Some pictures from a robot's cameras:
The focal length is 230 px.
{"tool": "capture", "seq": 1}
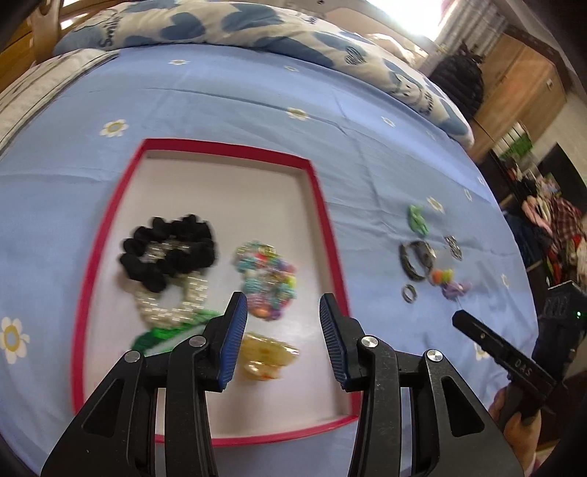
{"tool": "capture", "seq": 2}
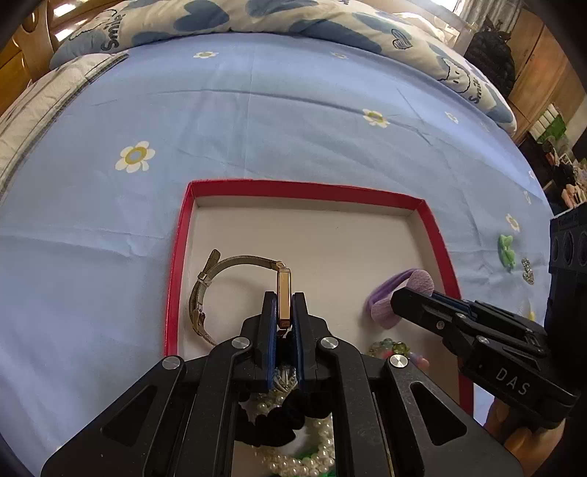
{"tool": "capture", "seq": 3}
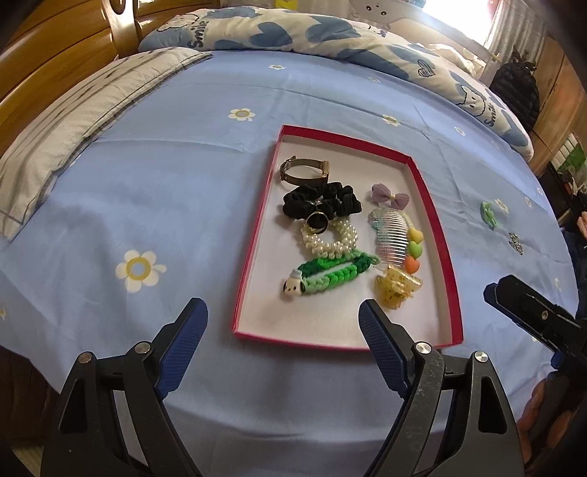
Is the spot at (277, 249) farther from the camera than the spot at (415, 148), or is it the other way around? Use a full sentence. Of the spot at (277, 249) and the spot at (415, 148), the camera is farther from the spot at (415, 148).
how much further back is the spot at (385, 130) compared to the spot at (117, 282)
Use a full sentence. The depth gap between the spot at (117, 282) and the farther spot at (385, 130) is 0.211 meters.
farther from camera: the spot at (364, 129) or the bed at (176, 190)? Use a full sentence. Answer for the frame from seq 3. Of the spot at (364, 129) and the bed at (176, 190), the one farther from the camera is the spot at (364, 129).
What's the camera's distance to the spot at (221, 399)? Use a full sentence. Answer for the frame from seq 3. The estimated depth of the spot at (221, 399) from the camera is 0.136 meters.
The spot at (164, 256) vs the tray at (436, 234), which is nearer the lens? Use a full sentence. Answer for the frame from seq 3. Between the spot at (164, 256) and the tray at (436, 234), the one that comes first in depth is the spot at (164, 256).
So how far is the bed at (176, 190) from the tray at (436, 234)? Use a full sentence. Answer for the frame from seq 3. The actual distance between the bed at (176, 190) and the tray at (436, 234) is close to 0.318 meters.
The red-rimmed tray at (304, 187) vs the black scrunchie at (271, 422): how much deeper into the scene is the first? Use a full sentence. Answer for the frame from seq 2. Compared with the black scrunchie at (271, 422), the red-rimmed tray at (304, 187) is farther from the lens by 0.081 meters.
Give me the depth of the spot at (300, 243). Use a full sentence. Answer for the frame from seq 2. The camera is separated from the spot at (300, 243) by 0.171 meters.
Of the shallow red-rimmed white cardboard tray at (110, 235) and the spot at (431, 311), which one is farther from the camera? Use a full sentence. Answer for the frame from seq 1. Of the spot at (431, 311) and the shallow red-rimmed white cardboard tray at (110, 235), the one with the larger depth is the spot at (431, 311).
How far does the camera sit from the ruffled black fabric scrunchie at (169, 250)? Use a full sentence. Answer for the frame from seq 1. Along the camera's viewing axis, the ruffled black fabric scrunchie at (169, 250) is 0.167 meters out.
